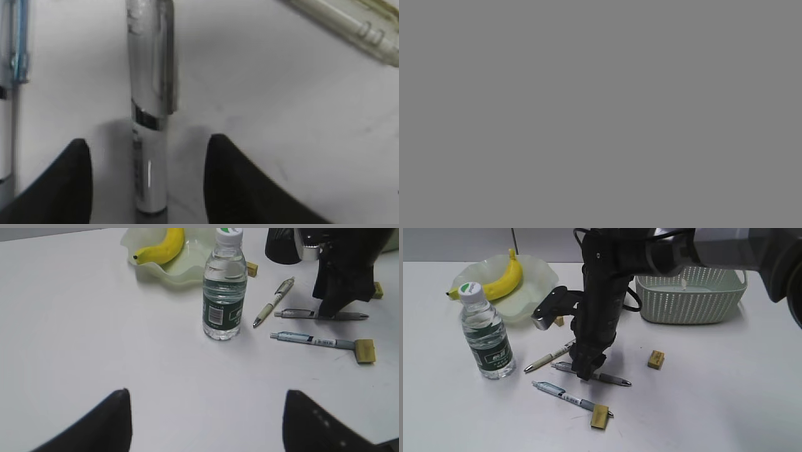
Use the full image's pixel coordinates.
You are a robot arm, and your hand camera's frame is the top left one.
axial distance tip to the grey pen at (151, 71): 0.015 metres
